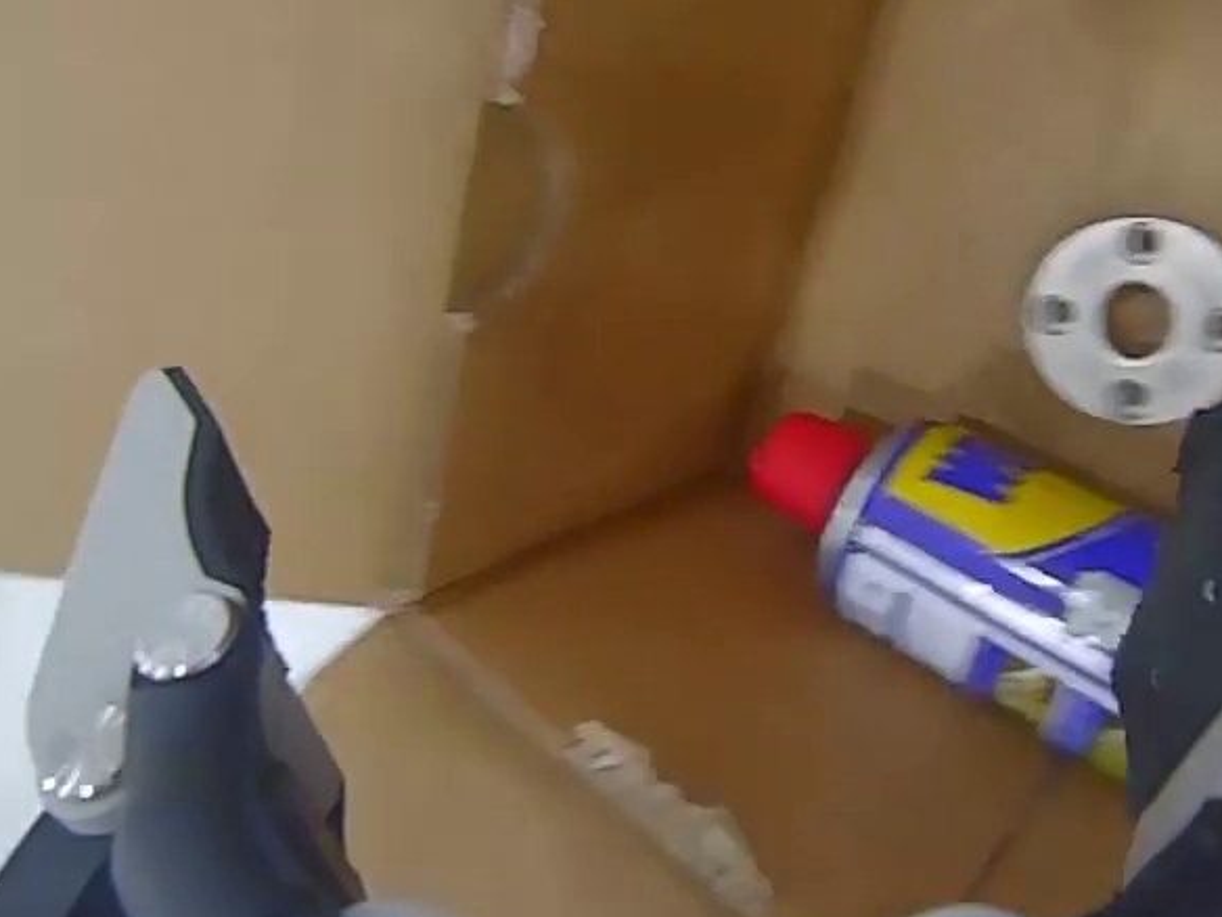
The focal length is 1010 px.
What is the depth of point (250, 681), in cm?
8.4
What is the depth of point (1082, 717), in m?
0.242
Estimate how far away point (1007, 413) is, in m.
0.311
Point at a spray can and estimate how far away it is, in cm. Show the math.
Position in the image: (967, 553)
Edges: (916, 658), (1020, 458)
Span in pixels = √((1020 - 916)² + (658 - 458)²) = 225 px
Actual span ≈ 6.1 cm
Depth = focal length · actual span / span in pixels = 1010 · 6.1 / 225 = 27.4 cm
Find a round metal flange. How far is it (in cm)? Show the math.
Position in the image: (1208, 346)
Edges: (1140, 216), (1140, 423)
Span in pixels = 423 - 216 = 207 px
Actual span ≈ 5.6 cm
Depth = focal length · actual span / span in pixels = 1010 · 5.6 / 207 = 27.3 cm
